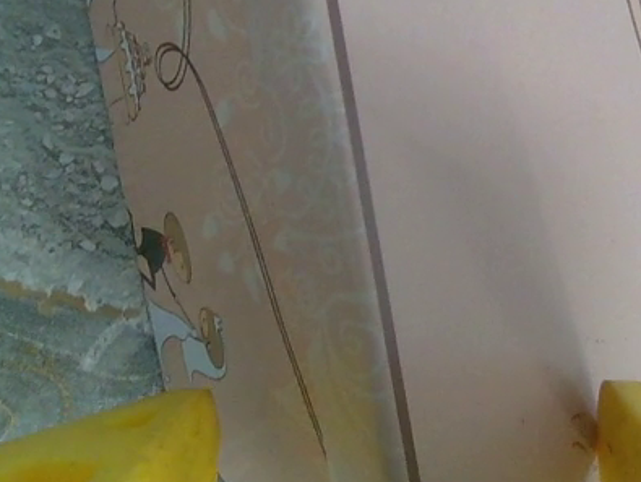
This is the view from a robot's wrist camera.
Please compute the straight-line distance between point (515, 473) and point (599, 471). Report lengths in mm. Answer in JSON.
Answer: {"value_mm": 16}
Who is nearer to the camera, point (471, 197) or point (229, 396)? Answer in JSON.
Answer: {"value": "point (471, 197)"}
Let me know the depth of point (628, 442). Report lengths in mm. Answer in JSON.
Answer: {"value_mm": 78}
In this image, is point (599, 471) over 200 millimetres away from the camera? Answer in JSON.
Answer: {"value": false}
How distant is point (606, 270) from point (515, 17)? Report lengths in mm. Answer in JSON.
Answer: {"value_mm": 42}
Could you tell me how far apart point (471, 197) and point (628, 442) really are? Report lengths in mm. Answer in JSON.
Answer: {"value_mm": 36}
